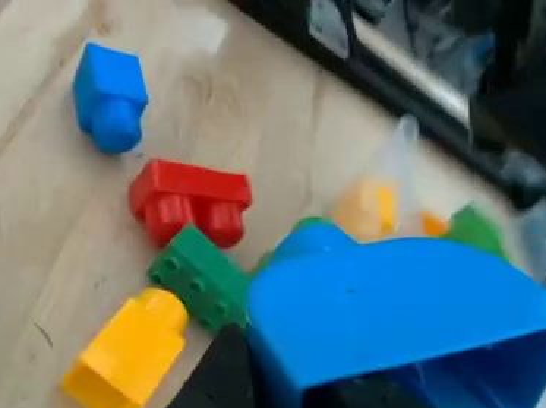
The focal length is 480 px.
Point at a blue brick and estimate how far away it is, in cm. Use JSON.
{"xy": [109, 89], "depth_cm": 25.4}
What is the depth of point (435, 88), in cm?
59.7
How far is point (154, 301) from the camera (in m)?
0.210
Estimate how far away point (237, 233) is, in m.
0.267
